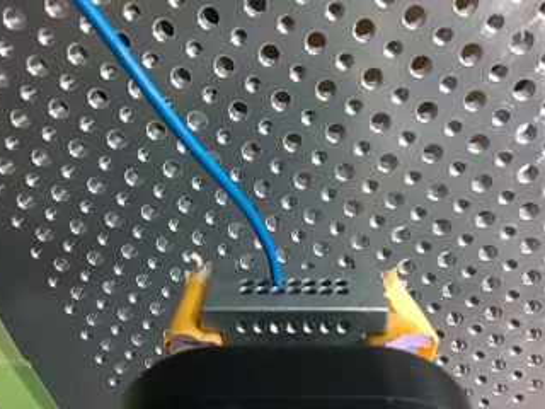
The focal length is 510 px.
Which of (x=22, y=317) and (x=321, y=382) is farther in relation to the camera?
(x=22, y=317)

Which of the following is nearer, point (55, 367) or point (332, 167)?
point (332, 167)

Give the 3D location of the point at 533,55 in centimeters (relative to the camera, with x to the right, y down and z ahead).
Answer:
(10.6, -6.1, 20.9)

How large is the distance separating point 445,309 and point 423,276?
0.077ft

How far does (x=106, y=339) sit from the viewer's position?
0.309 m

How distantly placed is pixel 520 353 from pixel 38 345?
284 millimetres

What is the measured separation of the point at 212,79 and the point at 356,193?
0.281 feet

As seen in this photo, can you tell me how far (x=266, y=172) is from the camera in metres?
0.245

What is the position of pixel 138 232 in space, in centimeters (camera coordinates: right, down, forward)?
(-7.0, 1.5, 27.1)

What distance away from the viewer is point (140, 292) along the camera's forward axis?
11.32 inches

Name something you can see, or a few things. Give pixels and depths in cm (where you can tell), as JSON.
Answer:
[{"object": "perforated worktop", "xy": [472, 171], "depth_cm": 23.6}, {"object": "blue cable", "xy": [176, 128]}, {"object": "grey connector", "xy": [295, 299], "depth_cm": 11.3}]

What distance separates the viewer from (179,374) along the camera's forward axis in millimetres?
80

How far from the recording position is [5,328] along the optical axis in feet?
1.016

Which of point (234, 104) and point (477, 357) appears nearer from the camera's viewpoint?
point (234, 104)

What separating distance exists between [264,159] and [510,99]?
0.110 metres

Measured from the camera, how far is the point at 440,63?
0.214 metres

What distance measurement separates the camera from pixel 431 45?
8.31 inches

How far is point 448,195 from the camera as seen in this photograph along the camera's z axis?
24.3cm
